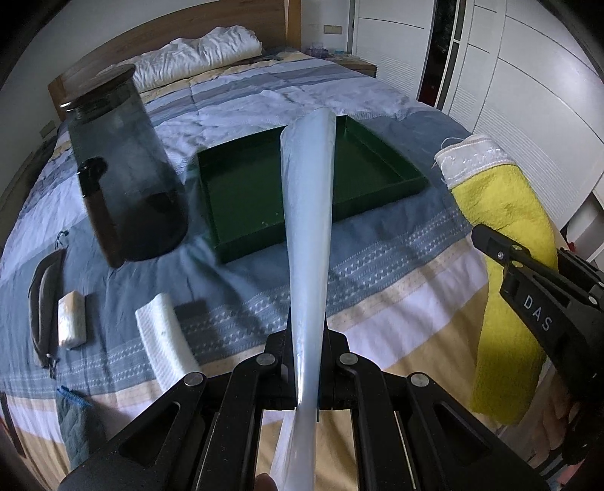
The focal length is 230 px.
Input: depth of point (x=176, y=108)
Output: 59.4 centimeters.
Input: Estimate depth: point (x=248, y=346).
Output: 21.9 centimeters.
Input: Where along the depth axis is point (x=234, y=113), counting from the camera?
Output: 50.8 centimeters.
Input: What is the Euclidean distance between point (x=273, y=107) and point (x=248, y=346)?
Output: 55.1 centimeters.
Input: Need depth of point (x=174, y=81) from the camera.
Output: 81.2 centimeters.
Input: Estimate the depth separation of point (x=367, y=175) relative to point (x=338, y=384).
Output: 28.5 centimeters.
